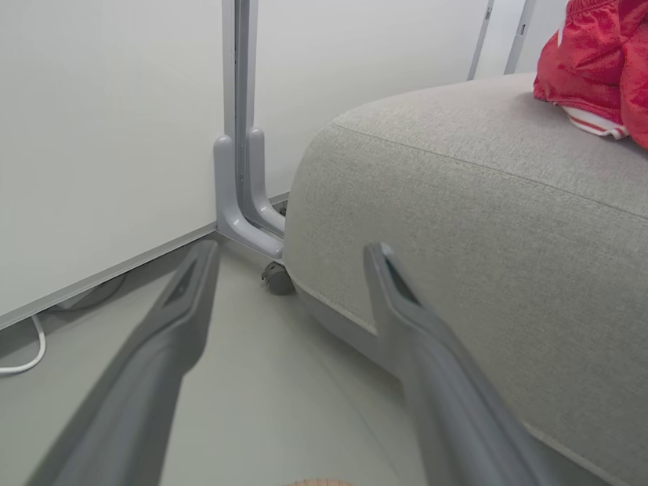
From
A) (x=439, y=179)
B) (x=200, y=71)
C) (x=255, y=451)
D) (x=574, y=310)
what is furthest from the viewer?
(x=200, y=71)

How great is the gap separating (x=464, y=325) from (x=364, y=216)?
0.144 metres

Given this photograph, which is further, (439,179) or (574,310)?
(439,179)

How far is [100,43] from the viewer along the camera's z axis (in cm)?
43.2

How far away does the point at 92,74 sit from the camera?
439 millimetres

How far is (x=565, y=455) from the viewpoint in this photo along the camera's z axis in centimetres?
35.4

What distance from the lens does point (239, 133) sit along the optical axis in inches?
26.88

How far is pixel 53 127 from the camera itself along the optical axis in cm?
42.7

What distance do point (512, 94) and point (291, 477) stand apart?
520 millimetres

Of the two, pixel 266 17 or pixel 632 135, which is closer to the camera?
pixel 632 135

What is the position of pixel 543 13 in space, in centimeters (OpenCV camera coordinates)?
(66.6, -69.5, 113.8)

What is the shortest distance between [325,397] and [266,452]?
105mm

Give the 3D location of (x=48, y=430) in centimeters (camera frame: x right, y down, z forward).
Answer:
(-32.3, 22.2, 43.1)

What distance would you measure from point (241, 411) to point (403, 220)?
31.7 centimetres

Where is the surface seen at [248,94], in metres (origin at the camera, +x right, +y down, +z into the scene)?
(-0.132, -0.262, 0.657)

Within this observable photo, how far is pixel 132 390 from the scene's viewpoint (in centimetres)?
6.3

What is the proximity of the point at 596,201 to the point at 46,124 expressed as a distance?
1.833ft

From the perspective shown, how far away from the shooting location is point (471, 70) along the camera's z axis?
1323mm

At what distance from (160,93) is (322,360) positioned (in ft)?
1.483

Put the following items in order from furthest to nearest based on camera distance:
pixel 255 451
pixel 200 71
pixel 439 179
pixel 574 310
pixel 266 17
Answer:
pixel 266 17 → pixel 200 71 → pixel 255 451 → pixel 439 179 → pixel 574 310

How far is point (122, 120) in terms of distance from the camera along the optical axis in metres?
0.492

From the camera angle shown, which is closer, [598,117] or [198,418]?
[598,117]

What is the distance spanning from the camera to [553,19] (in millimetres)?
1133
